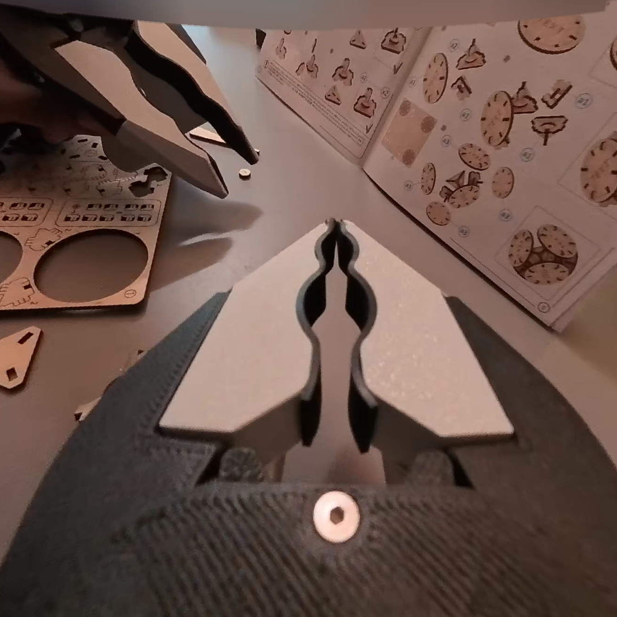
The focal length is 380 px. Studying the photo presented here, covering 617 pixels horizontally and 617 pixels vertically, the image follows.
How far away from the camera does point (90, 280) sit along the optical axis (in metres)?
0.211

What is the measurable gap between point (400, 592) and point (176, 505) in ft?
0.099

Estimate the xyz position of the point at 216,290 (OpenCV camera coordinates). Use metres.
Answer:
(-0.050, -0.013, 0.215)

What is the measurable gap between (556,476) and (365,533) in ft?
0.105

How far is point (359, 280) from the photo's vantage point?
100 mm

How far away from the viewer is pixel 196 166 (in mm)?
209

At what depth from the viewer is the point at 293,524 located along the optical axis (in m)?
0.054

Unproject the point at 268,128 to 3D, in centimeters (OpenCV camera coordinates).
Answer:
(-3.4, -16.1, 31.5)

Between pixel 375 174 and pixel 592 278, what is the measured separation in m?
0.163

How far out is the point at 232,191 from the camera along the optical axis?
0.861ft

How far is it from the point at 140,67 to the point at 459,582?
26.9 centimetres

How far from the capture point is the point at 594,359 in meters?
0.213

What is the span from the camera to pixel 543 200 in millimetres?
200

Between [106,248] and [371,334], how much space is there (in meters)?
0.195

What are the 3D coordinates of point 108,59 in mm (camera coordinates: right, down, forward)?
(-101, -128, 183)

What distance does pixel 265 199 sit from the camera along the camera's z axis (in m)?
0.261

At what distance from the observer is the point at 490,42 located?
0.197m

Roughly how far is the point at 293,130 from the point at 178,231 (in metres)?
0.151
